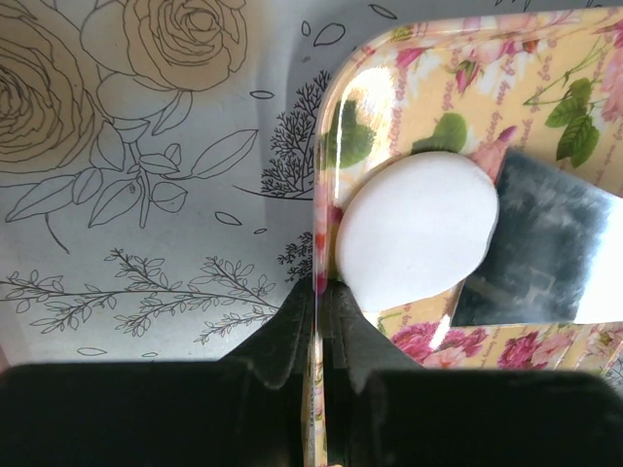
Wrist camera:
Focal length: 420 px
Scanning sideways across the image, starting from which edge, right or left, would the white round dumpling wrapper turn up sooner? Right.
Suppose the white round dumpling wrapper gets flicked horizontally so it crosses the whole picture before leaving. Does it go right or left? Left.
